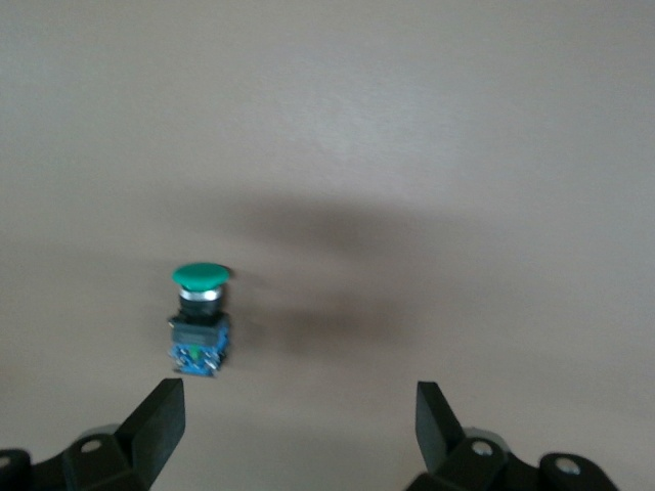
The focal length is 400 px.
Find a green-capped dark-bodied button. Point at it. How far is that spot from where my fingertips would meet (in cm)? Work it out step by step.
Where the fingertips would meet: pixel (304, 391), depth ~ 16.4 cm
Green-capped dark-bodied button: pixel (197, 276), depth ~ 27.8 cm
Forward = object depth - fingertip depth = 27.8 - 16.4 = 11.4 cm
Right of the fingertips ~ -8.3 cm
Down from the fingertips ~ -3.9 cm
Distance = sqrt(forward**2 + right**2 + down**2) = sqrt(11.4**2 + (-8.3)**2 + (-3.9)**2) = 14.6 cm
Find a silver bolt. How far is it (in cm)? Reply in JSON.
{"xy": [565, 464], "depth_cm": 9.5}
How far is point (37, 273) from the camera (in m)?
0.310
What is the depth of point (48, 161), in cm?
29.1
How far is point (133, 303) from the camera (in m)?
0.311
